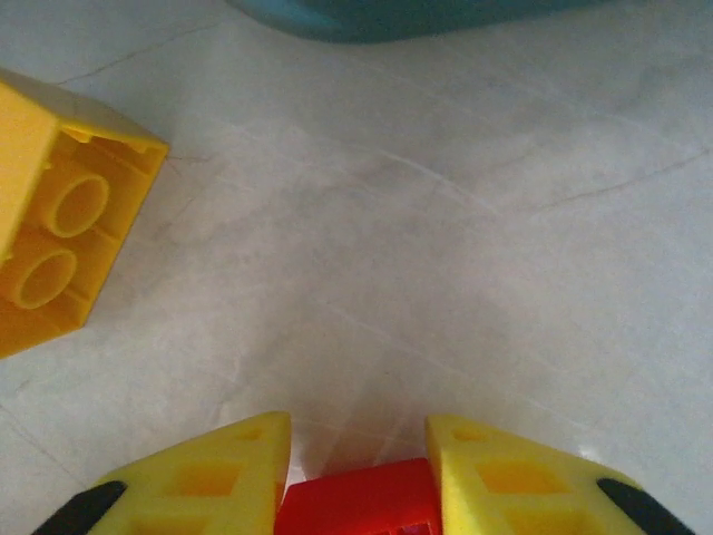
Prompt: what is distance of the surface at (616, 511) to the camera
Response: 6 cm

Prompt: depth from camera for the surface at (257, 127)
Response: 9 cm

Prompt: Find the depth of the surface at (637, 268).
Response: 9 cm

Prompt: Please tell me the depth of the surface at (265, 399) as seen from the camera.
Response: 10 cm

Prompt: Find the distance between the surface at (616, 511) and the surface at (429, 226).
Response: 5 cm

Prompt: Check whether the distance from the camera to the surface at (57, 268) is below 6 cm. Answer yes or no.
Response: no

